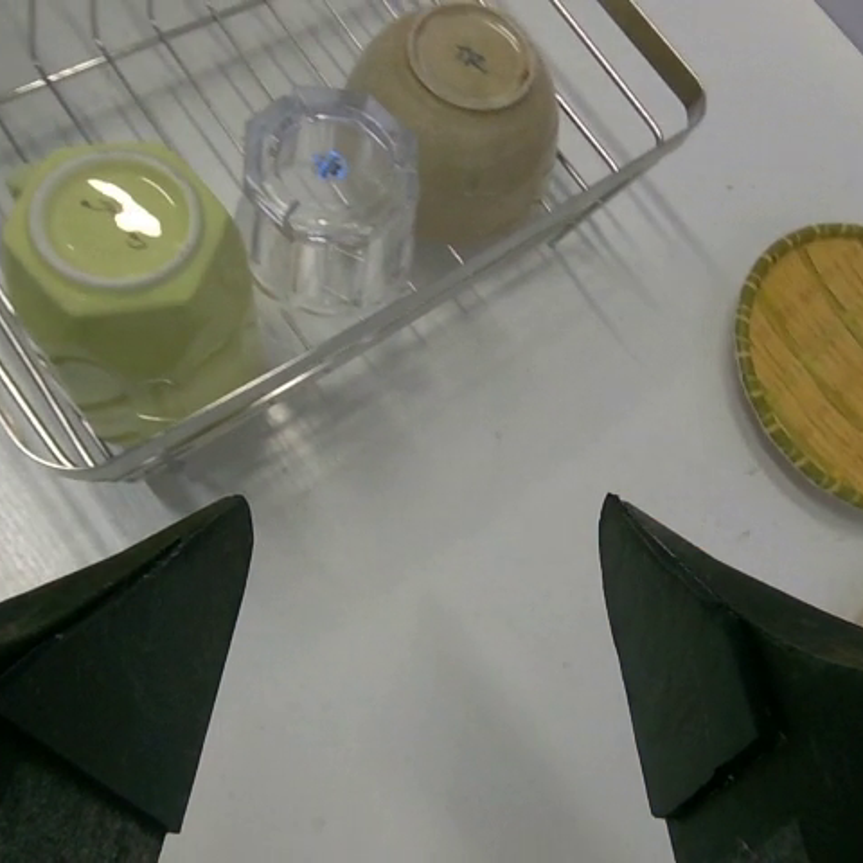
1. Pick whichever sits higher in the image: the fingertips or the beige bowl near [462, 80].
The beige bowl near [462, 80].
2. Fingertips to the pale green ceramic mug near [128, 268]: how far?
123 mm.
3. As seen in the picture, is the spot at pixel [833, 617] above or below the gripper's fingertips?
Below.
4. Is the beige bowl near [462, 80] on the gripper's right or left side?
Right.
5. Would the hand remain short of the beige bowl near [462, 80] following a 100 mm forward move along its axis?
Yes.
